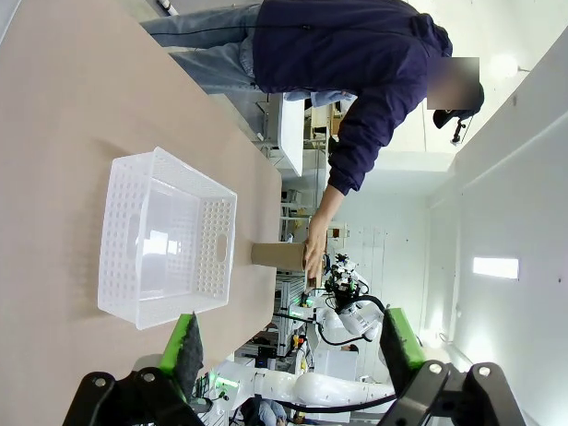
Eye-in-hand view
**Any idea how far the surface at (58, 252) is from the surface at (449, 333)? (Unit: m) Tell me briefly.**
approx 4.33 meters

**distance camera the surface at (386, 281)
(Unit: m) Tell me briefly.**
4.87 meters.

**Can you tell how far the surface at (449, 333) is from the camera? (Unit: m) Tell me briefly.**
3.66 meters.

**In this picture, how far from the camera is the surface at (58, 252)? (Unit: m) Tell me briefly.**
0.30 meters.

